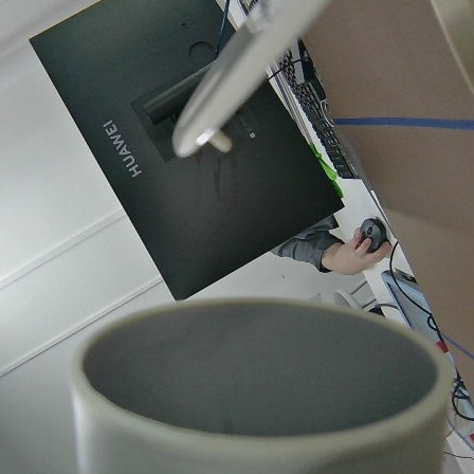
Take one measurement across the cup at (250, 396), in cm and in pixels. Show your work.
Real size ~ 8.2 cm
Endpoints: (73, 396), (448, 396)
Apparent size = 448 - 73 = 375 px
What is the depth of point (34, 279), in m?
2.619
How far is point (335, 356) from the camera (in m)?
0.147
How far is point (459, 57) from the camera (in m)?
0.168
